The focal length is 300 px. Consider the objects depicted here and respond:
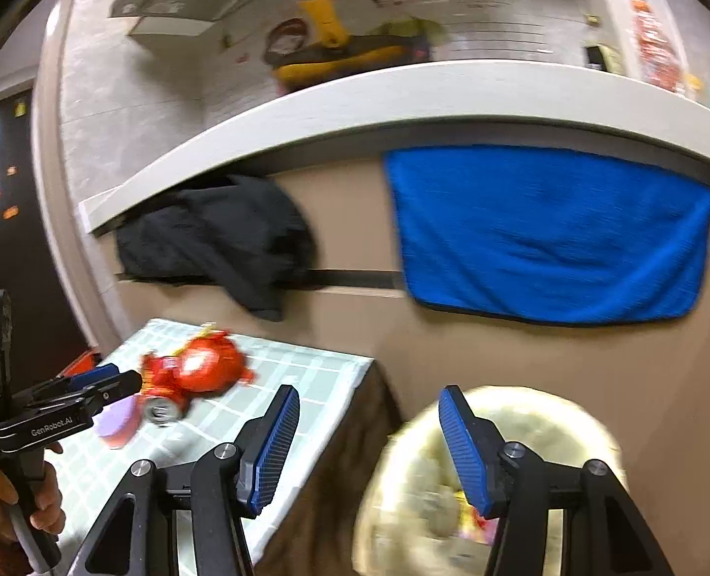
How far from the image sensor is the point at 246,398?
35.9 centimetres

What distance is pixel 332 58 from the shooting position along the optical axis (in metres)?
0.406

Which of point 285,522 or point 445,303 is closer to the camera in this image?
point 285,522

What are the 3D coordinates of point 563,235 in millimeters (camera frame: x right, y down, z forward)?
(189, -52, 226)

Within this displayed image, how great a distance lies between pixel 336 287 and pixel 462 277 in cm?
16.3

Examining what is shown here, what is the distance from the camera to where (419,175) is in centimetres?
26.5

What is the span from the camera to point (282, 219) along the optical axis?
13.20 inches

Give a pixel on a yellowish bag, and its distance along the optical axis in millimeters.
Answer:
(416, 504), 197 millimeters

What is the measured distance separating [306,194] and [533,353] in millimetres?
319

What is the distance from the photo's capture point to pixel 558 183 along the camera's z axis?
211mm

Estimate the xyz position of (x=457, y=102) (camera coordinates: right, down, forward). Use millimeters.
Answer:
(83, -157, 208)

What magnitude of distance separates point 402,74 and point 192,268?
0.424 m

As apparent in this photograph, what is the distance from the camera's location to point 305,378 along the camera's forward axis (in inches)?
14.83

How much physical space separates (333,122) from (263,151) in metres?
0.099

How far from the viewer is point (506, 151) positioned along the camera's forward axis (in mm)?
224

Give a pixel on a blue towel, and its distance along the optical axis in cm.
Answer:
[552,230], 23.0 cm

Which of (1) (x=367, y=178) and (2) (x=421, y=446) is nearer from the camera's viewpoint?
(2) (x=421, y=446)

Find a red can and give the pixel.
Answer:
(166, 407)

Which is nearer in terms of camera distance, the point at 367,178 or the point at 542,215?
the point at 542,215

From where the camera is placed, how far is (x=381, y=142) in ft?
0.905
